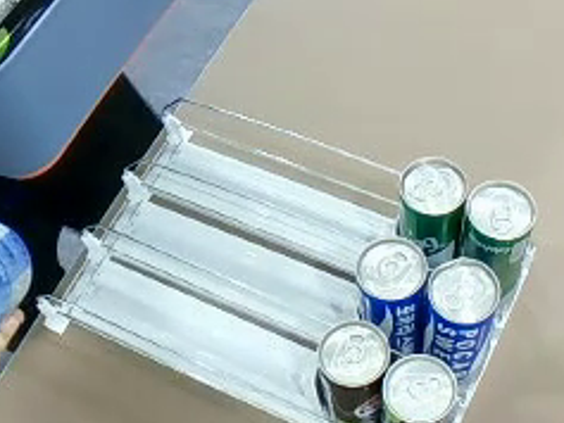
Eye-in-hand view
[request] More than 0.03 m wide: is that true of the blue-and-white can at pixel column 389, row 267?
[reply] yes
